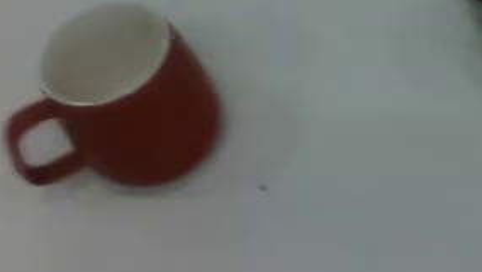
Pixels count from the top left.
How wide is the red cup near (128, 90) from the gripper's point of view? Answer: 10.4 cm.
